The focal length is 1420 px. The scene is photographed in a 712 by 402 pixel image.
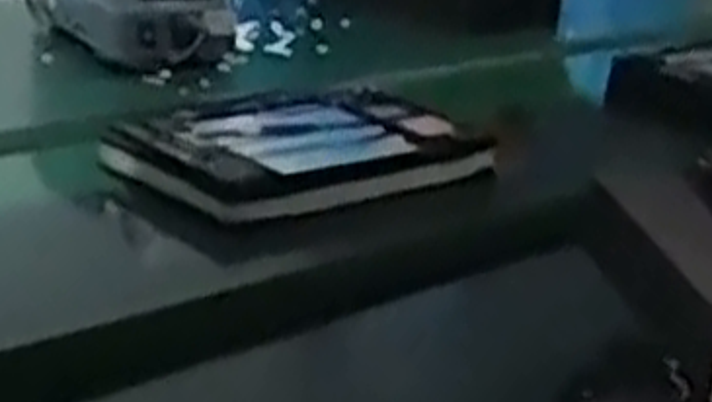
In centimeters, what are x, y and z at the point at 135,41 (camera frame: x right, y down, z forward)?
(-18.3, -13.3, 120.0)

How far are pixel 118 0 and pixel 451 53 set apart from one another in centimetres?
54.2

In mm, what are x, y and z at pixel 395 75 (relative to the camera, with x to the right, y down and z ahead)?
(44, -144, 1625)

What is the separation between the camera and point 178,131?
1.008 m

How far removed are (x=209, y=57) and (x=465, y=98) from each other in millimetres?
432

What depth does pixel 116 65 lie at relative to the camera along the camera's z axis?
1.211 m

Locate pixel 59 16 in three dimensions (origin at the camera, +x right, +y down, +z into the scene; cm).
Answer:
(-26.3, -16.4, 128.6)

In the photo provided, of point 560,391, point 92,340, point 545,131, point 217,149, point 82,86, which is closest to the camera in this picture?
point 560,391

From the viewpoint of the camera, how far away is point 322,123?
1.068m

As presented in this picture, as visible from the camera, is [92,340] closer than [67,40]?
Yes

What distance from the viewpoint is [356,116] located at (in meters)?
1.089

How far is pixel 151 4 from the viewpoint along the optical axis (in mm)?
1192

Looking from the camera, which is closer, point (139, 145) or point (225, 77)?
point (139, 145)

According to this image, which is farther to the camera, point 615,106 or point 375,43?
point 375,43

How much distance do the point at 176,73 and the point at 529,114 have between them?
19.82 inches

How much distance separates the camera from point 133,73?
120.5 centimetres

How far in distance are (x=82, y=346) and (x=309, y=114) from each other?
395 millimetres

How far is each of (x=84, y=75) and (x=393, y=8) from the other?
0.534 m

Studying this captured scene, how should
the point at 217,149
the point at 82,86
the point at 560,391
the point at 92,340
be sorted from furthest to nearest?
the point at 82,86, the point at 217,149, the point at 92,340, the point at 560,391

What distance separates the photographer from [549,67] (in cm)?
149.5

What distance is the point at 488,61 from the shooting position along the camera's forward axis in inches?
60.35

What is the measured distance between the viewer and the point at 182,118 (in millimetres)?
1040

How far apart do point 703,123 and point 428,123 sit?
0.334 meters
